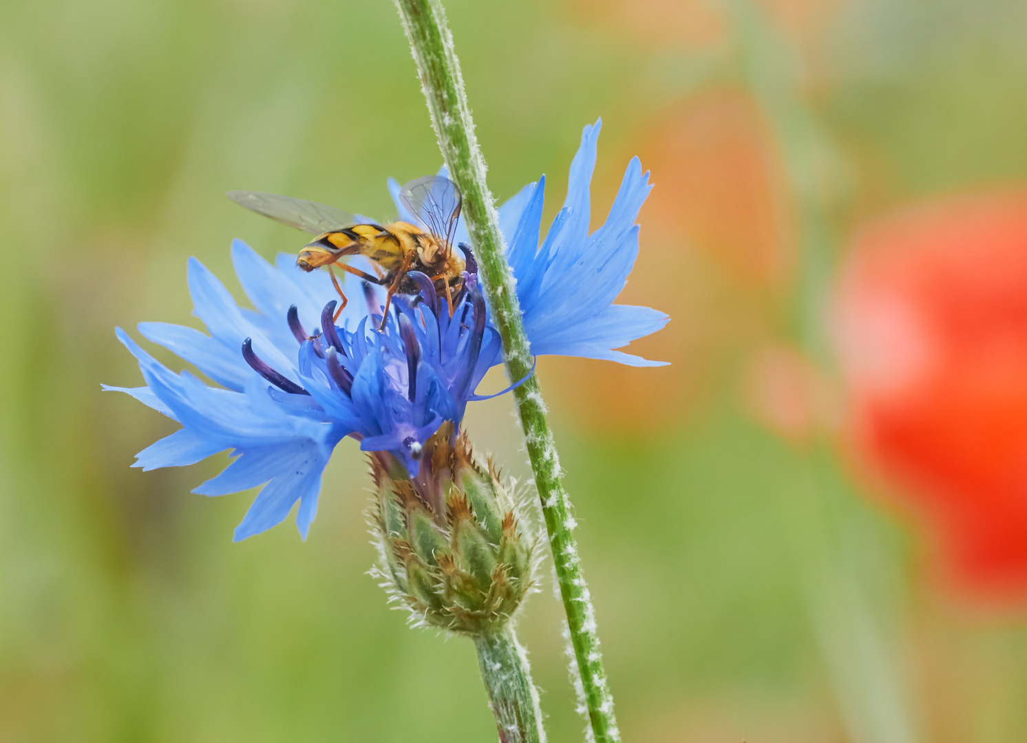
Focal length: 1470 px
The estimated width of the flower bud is 0.01 m.
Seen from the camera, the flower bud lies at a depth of 0.11 m.
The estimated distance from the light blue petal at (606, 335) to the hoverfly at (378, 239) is 0.02 m.
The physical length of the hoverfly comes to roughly 0.02 m.
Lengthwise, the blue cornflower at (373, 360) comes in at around 0.04 m.
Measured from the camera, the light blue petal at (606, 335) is 0.11 m away.
